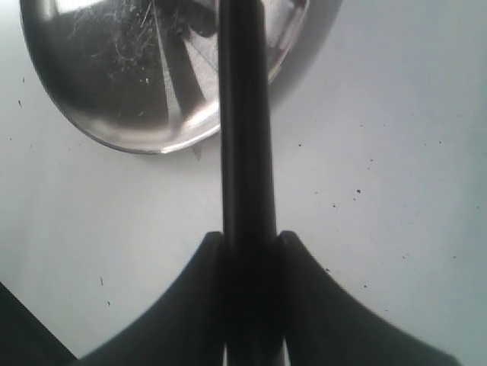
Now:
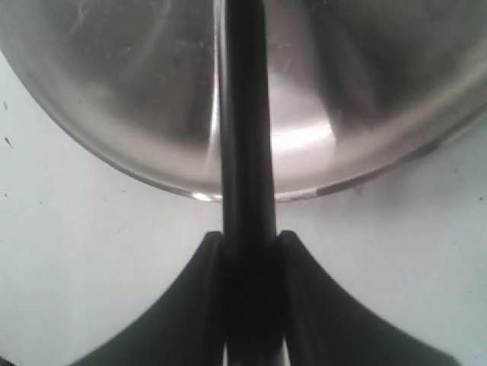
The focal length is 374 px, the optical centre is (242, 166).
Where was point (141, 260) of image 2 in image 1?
[81, 189]
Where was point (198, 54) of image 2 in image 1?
[129, 66]
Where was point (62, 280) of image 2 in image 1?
[32, 200]
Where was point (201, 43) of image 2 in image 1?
[131, 60]
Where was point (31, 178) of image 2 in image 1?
[29, 128]
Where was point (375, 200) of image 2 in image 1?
[204, 162]
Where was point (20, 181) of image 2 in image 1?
[22, 129]
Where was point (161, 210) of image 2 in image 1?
[98, 157]
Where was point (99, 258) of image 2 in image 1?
[57, 186]
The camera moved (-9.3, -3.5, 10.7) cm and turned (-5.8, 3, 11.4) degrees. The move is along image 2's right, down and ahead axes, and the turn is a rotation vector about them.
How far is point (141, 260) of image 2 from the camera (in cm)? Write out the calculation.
Match in image 1: (81, 189)
Lens distortion: small
Without the rotation = (81, 189) rotated by (5.8, -3, -11.4) degrees = (62, 185)
Shift in x = 62 - 141 = -79 px
Pixels from centre = 62 - 242 = -180 px
Depth = (focal length * move right - pixels from centre * move ahead) / shift = (374 * (-9.3) - (-180) * 10.7) / (-79) = (-3478.2 - (-1926)) / (-79) = -1552.2 / (-79) = 19.6 cm
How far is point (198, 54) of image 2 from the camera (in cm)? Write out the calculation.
Match in image 1: (129, 66)
Lens distortion: small
Without the rotation = (129, 66) rotated by (5.8, -3, -11.4) degrees = (81, 50)
Shift in x = 81 - 198 = -117 px
Pixels from centre = 81 - 242 = -161 px
Depth = (focal length * move right - pixels from centre * move ahead) / shift = (374 * (-9.3) - (-161) * 10.7) / (-117) = (-3478.2 - (-1722.7)) / (-117) = -1755.5 / (-117) = 15.0 cm
